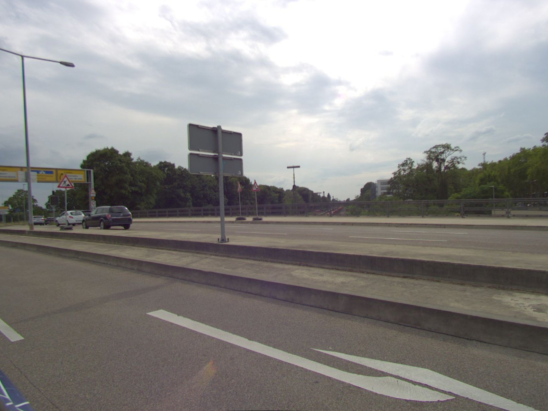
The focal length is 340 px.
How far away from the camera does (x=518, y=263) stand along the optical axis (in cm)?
491

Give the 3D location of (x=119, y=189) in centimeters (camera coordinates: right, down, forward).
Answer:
(-2610, -256, 5676)

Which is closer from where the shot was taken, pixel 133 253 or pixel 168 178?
pixel 133 253

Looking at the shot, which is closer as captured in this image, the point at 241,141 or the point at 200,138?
the point at 200,138

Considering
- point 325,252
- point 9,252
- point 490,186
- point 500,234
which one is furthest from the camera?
point 490,186

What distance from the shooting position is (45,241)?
14.9 metres

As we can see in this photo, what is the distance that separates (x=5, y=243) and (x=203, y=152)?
14.6 m

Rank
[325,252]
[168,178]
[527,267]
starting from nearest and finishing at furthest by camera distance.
[527,267]
[325,252]
[168,178]

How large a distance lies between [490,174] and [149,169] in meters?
67.1

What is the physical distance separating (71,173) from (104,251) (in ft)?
129

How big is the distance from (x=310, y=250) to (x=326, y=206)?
64.9 ft

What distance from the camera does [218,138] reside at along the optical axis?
888 centimetres

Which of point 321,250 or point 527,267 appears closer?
point 527,267

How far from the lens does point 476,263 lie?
16.3ft

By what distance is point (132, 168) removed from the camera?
57.6 m

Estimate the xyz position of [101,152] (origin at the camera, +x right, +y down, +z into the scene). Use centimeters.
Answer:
(-2995, -894, 5858)

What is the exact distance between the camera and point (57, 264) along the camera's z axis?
32.1 feet

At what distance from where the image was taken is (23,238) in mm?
17791

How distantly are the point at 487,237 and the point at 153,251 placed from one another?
10.8 m

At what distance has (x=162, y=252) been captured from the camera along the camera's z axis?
9440 millimetres

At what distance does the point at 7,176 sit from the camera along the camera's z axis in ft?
125

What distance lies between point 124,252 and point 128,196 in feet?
169

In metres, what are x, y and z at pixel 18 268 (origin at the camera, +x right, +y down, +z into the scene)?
(-7.14, 1.69, 9.37)
